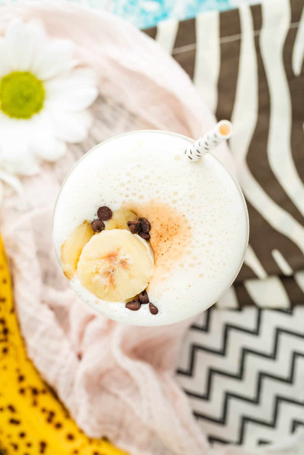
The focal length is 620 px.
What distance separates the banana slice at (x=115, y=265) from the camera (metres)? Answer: 0.242
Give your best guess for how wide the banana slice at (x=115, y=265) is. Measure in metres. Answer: 0.030
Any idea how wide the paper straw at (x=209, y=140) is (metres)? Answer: 0.006
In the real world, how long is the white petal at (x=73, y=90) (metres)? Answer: 0.029
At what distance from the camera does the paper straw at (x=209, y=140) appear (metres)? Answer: 0.216
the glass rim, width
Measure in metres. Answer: 0.078
